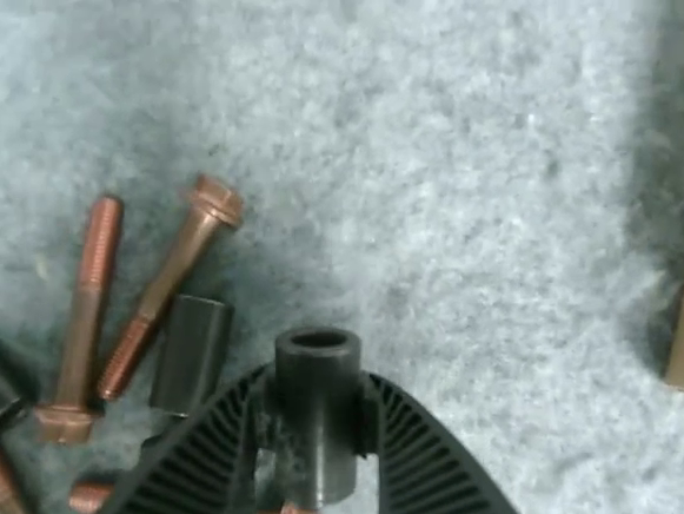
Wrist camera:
Hey, how wide's the dark cylindrical metal sleeve seen at (317, 360)?
Answer: 1.6 cm
Okay, the bolt seen at (66, 419) versus the dark cylindrical metal sleeve seen at (317, 360): which one's closer to the camera?
A) the bolt B) the dark cylindrical metal sleeve
Answer: B
Any idea how far the dark cylindrical metal sleeve seen at (317, 360) is from the bolt seen at (66, 419)?
A) 27.6 cm B) 8.6 cm C) 4.8 cm D) 15.4 cm
Answer: B
What's your best estimate of how long the dark cylindrical metal sleeve seen at (317, 360) is?
A) 7.8 cm B) 3.9 cm
Answer: B
